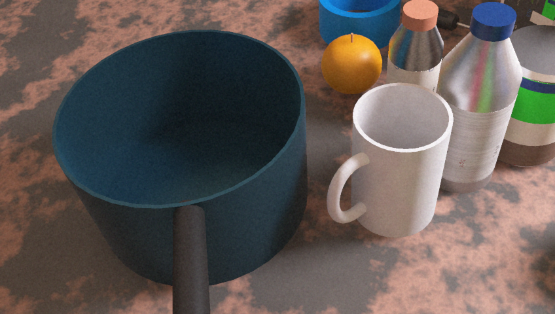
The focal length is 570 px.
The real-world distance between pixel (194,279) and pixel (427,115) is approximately 237 mm.
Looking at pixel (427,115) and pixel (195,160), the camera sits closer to pixel (427,115).
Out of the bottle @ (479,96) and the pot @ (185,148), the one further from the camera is the pot.
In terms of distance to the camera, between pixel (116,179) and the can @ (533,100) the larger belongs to pixel (116,179).
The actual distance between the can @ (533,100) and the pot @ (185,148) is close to 322 mm.
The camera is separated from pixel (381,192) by 447 mm.
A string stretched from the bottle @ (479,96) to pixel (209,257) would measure 238 mm.
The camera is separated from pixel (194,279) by 333 mm.
